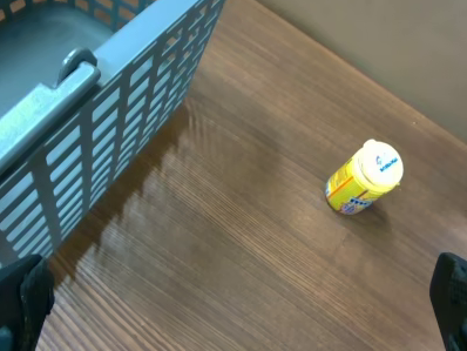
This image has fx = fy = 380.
Operator: How wide does the yellow can measure?
Robot: 2.0in
Operator: Could you estimate how far the basket is from the camera?
Robot: 17.5in
Operator: How far away from the viewer does the yellow can sit?
Robot: 16.3in
